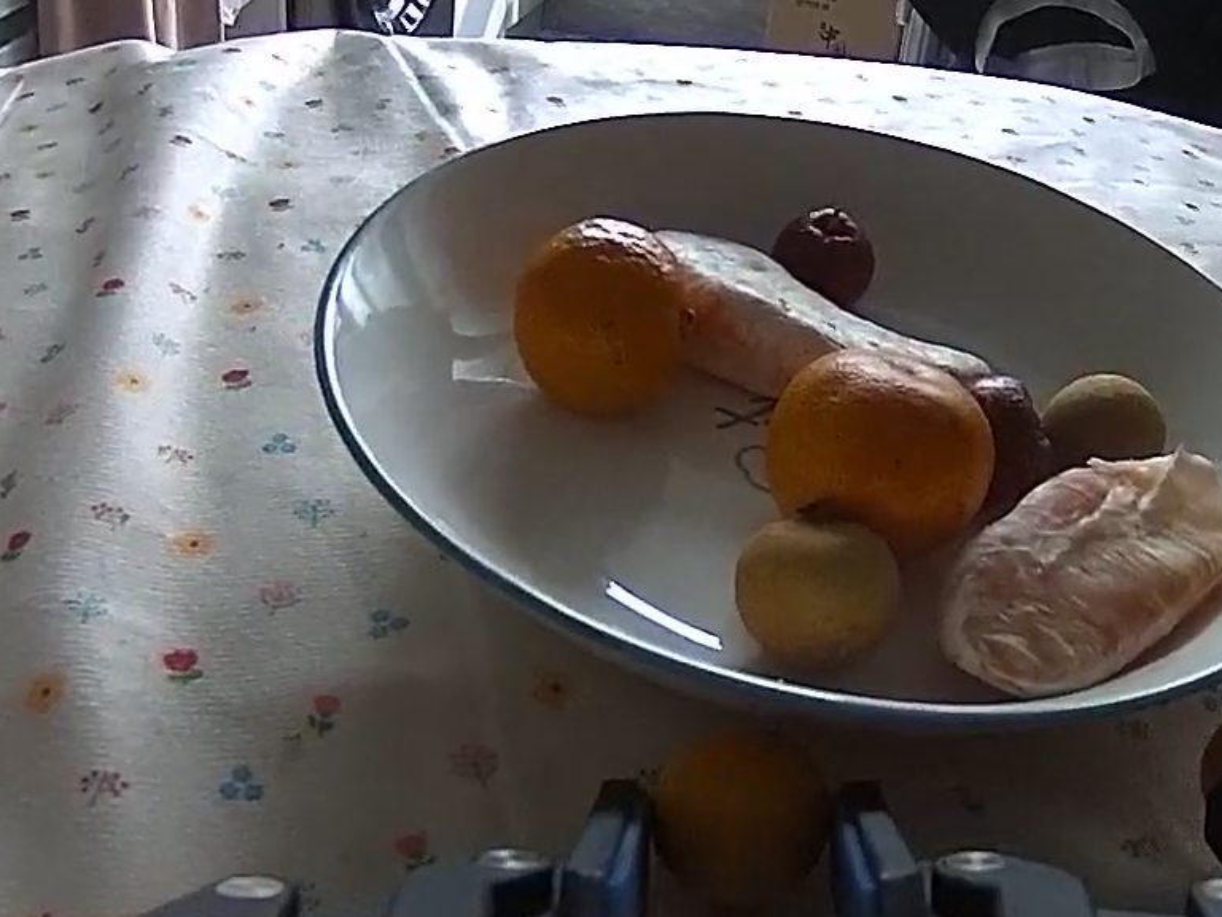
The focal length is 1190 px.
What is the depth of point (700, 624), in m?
0.202
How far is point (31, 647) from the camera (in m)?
0.181
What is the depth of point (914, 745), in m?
0.196
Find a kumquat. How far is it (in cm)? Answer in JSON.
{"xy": [742, 815], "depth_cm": 14.2}
